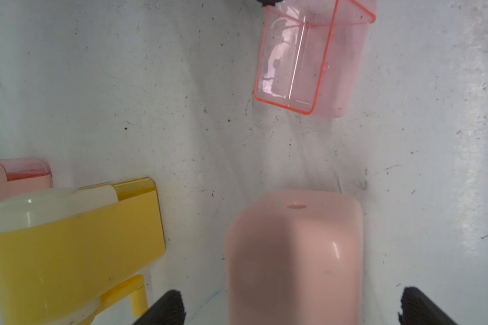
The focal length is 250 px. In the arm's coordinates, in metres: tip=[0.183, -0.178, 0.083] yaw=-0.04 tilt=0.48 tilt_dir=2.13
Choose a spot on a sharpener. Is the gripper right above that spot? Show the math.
Sharpener: pixel (293, 261)
Where the gripper would land: (278, 297)
Error right in the image ~ 0.007 m
Error up in the image ~ 0.017 m
Image right, in the arm's axes = (cos(yaw), sin(yaw)) = (cos(-0.04), sin(-0.04)) = (0.999, -0.040)
Image up, in the arm's axes = (-sin(yaw), cos(yaw)) = (0.040, 0.999)
Move = error right * image right + error up * image up = 0.007 * (0.999, -0.040) + 0.017 * (0.040, 0.999) = (0.008, 0.017) m
Goal = tip + move = (0.183, -0.178) + (0.008, 0.017) = (0.191, -0.161) m
Distance to move = sqrt(0.008**2 + 0.017**2) = 0.019 m
Lined up (within 0.02 m)? 0.019 < 0.02, so yes
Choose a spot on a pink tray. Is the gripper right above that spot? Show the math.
Pink tray: pixel (302, 61)
Where the gripper would land: (278, 297)
Error right in the image ~ -0.004 m
Error up in the image ~ 0.101 m
Image right, in the arm's axes = (cos(yaw), sin(yaw)) = (cos(-0.04), sin(-0.04)) = (0.999, -0.040)
Image up, in the arm's axes = (-sin(yaw), cos(yaw)) = (0.040, 0.999)
Move = error right * image right + error up * image up = -0.004 * (0.999, -0.040) + 0.101 * (0.040, 0.999) = (0.000, 0.101) m
Goal = tip + move = (0.183, -0.178) + (0.000, 0.101) = (0.183, -0.077) m
Distance to move = sqrt(0.000**2 + 0.101**2) = 0.101 m
Lined up (within 0.02 m)? 0.101 >= 0.02, so no
